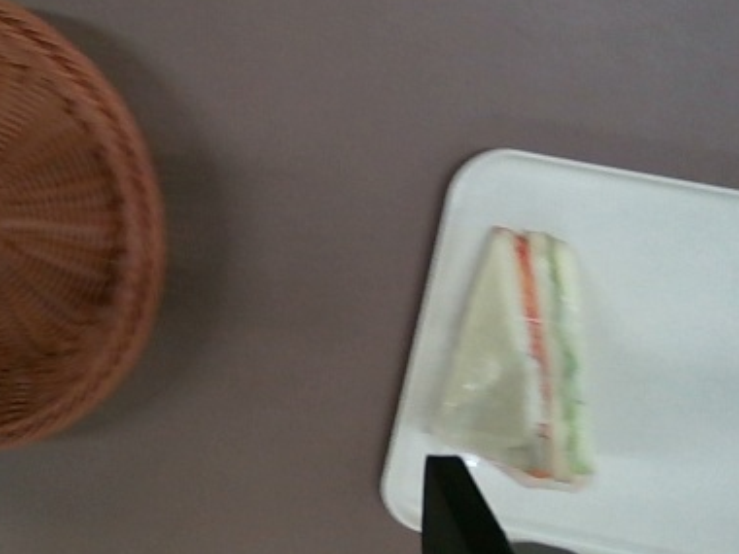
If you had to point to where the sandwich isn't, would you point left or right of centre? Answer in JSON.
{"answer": "left"}
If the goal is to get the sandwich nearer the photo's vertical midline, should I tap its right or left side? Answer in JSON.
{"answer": "right"}
